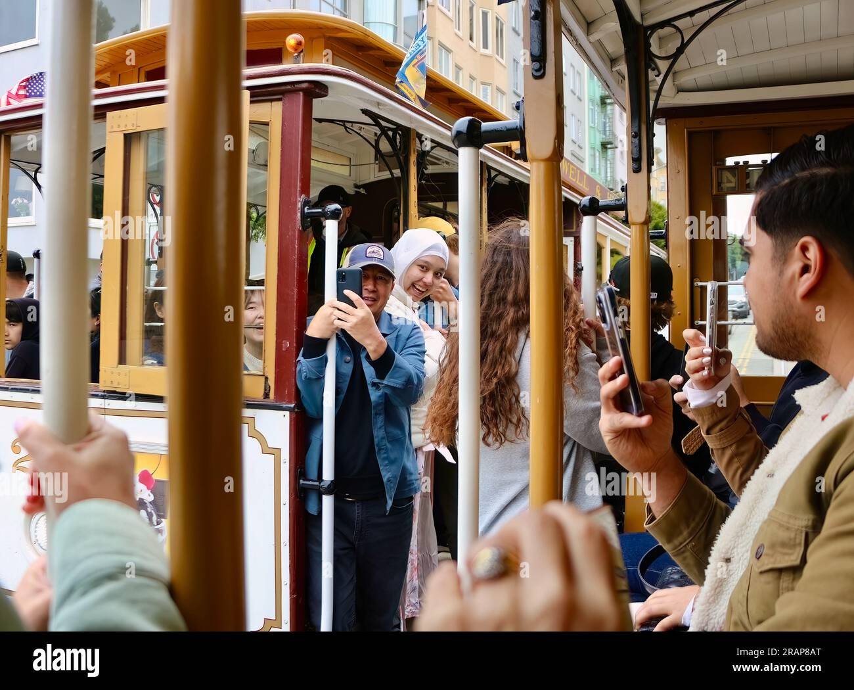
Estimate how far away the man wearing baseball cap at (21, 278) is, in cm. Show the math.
Opposite edges: (14, 251), (15, 298)
Physical size ~ 26.8 cm
Apparent size = sqrt((15 - 14)**2 + (298 - 251)**2) = 47 px
Focal length ~ 740 px
Distance from the camera = focal length * physical size / apparent size = 740 * 26.8 / 47 = 422.0 cm
